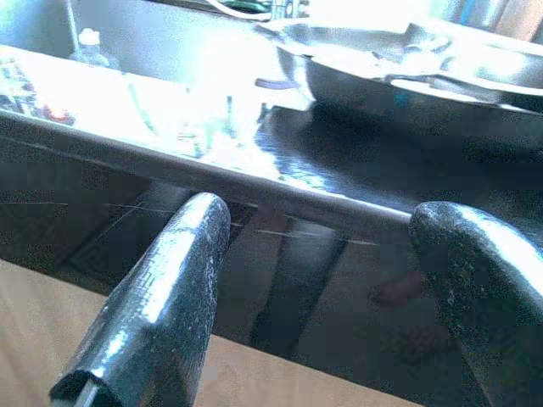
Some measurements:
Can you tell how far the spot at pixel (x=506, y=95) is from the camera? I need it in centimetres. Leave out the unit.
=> 13.0
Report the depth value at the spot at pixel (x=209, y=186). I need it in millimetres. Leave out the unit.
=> 131
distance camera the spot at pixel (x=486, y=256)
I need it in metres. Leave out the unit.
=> 0.070
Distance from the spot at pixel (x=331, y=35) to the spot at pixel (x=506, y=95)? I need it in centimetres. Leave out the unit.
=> 16.0
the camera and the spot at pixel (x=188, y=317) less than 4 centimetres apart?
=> no
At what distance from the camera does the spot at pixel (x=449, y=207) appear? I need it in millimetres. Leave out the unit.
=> 87
